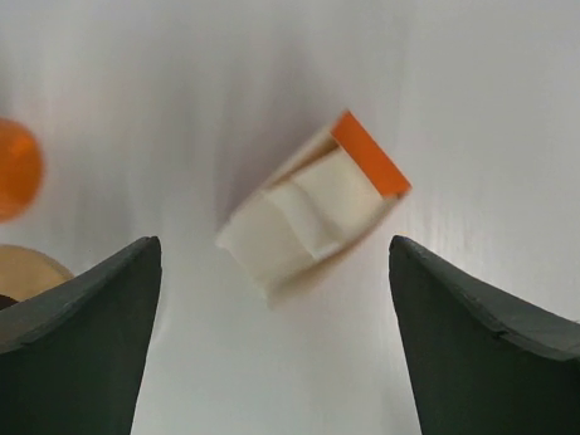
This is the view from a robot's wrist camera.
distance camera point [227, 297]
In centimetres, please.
Estimated at 39.3 centimetres.
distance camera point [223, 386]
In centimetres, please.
Estimated at 39.4 centimetres.
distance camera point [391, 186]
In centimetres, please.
Estimated at 24.9 centimetres.
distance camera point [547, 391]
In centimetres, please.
Estimated at 6.3 centimetres.
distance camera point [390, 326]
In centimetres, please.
Estimated at 38.2 centimetres.
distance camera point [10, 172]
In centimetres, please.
Estimated at 37.1 centimetres.
